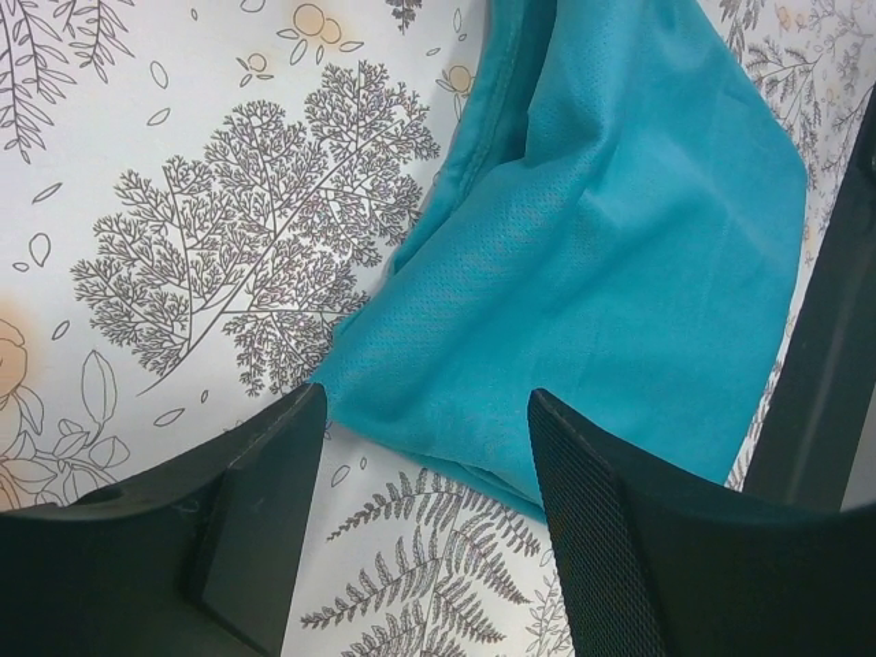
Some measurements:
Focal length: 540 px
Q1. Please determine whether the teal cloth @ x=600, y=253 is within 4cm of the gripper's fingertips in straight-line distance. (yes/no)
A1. No

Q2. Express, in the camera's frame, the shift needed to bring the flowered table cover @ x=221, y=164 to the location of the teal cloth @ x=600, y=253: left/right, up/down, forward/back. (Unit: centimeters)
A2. Right 12.5cm; down 2.3cm; forward 3.0cm

